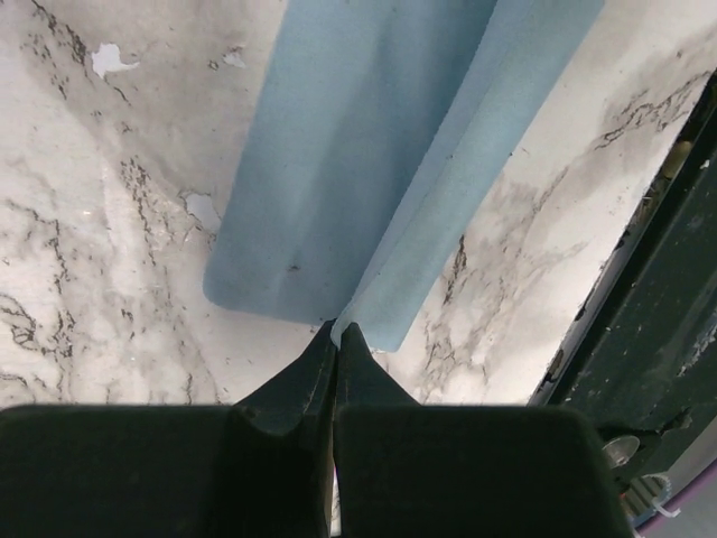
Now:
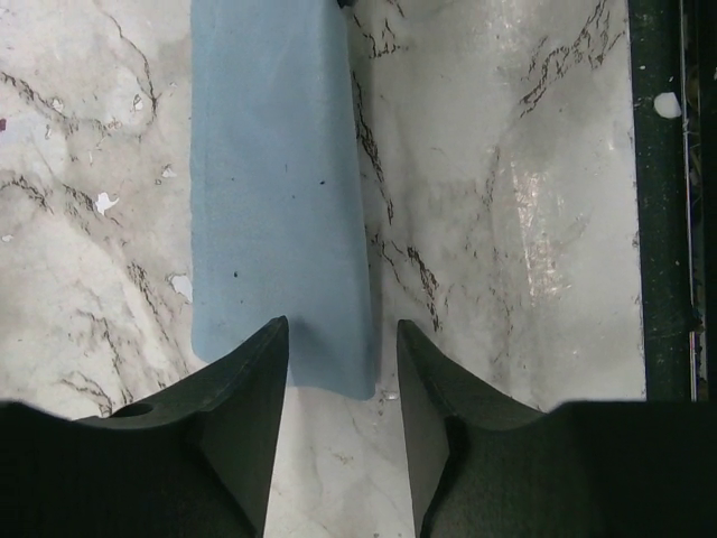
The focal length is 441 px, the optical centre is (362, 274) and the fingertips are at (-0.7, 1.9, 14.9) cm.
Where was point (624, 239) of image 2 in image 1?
[598, 263]
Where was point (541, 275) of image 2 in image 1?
[538, 276]
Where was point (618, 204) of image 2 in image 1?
[609, 238]
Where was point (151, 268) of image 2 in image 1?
[161, 175]
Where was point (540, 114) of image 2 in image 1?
[607, 153]
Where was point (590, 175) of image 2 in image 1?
[607, 212]
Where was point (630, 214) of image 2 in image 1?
[610, 247]
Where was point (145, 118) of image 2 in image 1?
out of view
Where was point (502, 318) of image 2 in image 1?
[496, 302]
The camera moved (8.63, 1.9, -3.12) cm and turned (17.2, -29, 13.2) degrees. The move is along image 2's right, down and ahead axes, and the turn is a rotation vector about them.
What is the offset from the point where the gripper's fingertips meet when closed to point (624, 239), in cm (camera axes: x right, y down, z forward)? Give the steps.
Same point in image 1: (598, 263)
Lens distortion: small
With the camera's turn undone = (598, 263) rotated by (-17.2, 29, -13.2) degrees = (1060, 308)
Parallax in x = 1060 − 624 = 436 px
Pixels from centre = 1060 − 362 = 698 px
Depth = (focal length × move right − pixels from centre × move ahead) / parallax = (441 × 8.63 − 698 × (-3.12)) / 436 = (3805.83 − (-2177.76)) / 436 = 5983.59 / 436 = 13.7 cm
Right of the camera = (x − centre x) × depth / focal length = (624 − 362) × 13.7 / 441 = 8.1 cm
Down from the camera = (y − centre y) × depth / focal length = (239 − 274) × 13.7 / 441 = -1.1 cm
From the fingertips = (right, down, depth) − fingertips = (8.1, -1.1, 13.7) − (-0.7, 1.9, 14.9) = (8.8, -3.0, -1.2) cm
Between the fingers? no
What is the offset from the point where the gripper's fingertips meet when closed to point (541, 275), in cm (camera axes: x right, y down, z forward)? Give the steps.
Same point in image 1: (538, 276)
Lens distortion: small
With the camera's turn undone = (538, 276) rotated by (-17.2, 29, -13.2) degrees = (932, 350)
Parallax in x = 932 − 541 = 391 px
Pixels from centre = 932 − 362 = 570 px
Depth = (focal length × move right − pixels from centre × move ahead) / parallax = (441 × 8.63 − 570 × (-3.12)) / 391 = (3805.83 − (-1778.4)) / 391 = 5584.23 / 391 = 14.3 cm
Right of the camera = (x − centre x) × depth / focal length = (541 − 362) × 14.3 / 441 = 5.8 cm
Down from the camera = (y − centre y) × depth / focal length = (275 − 274) × 14.3 / 441 = 0.0 cm
From the fingertips = (right, down, depth) − fingertips = (5.8, 0.0, 14.3) − (-0.7, 1.9, 14.9) = (6.5, -1.9, -0.6) cm
Between the fingers? no
